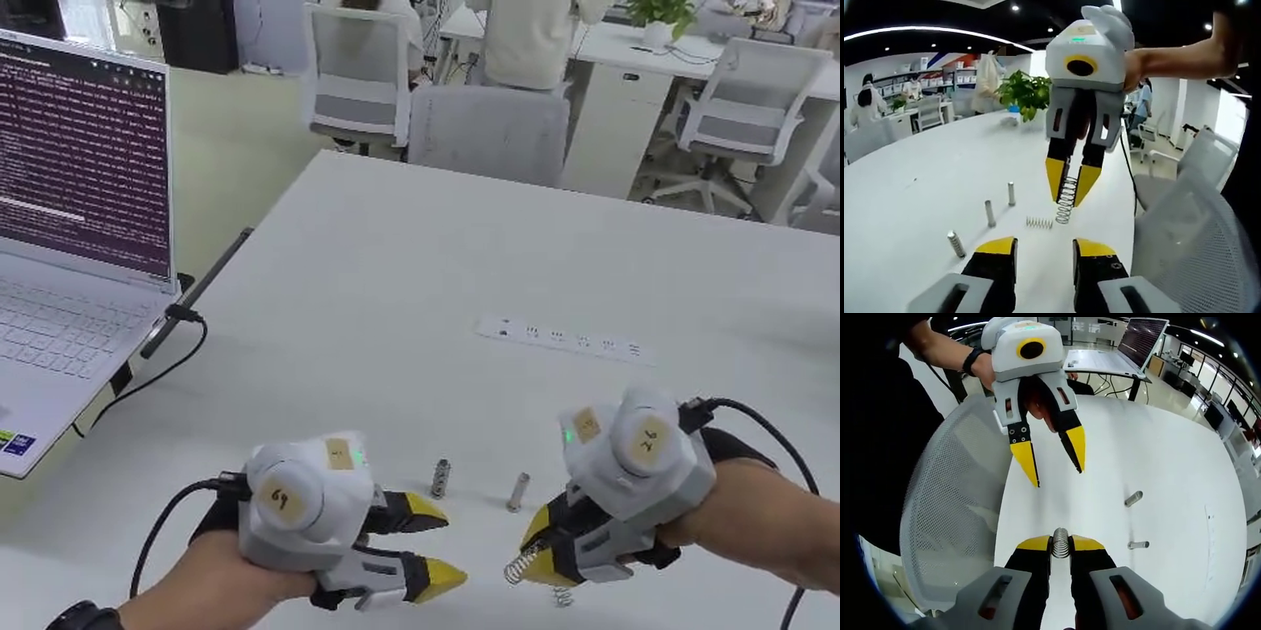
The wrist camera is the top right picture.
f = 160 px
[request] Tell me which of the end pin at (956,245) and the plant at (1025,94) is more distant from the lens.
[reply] The plant.
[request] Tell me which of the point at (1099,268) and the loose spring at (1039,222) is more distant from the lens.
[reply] The loose spring at (1039,222).
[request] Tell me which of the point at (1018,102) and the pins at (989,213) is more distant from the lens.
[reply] The point at (1018,102).
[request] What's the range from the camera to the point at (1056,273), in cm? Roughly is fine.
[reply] ~20 centimetres.
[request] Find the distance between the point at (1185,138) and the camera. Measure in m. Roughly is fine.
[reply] ~3.32 metres.
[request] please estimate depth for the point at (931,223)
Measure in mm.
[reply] ~250 millimetres.
